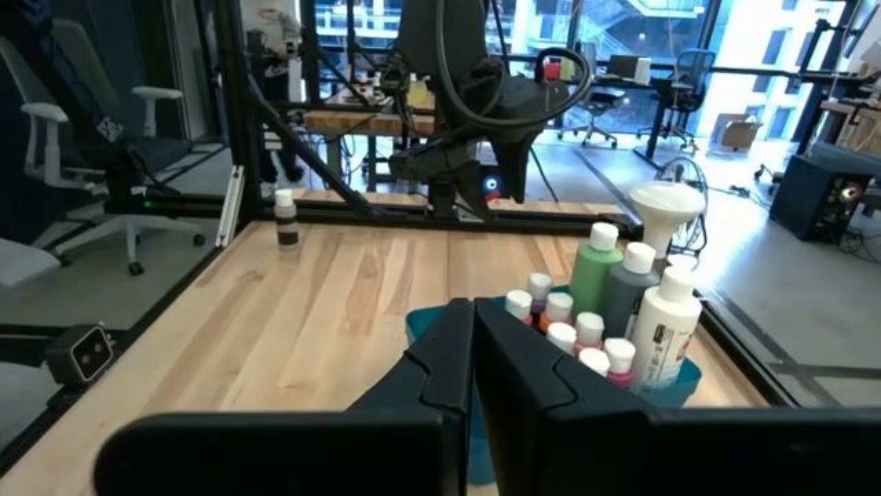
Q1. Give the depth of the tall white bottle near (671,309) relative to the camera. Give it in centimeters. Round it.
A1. Approx. 39 centimeters

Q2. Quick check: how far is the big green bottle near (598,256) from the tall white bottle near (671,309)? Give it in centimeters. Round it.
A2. Approx. 10 centimeters

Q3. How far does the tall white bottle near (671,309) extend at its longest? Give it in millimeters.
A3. Approx. 116 millimeters

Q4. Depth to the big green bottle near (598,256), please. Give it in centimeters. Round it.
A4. Approx. 48 centimeters

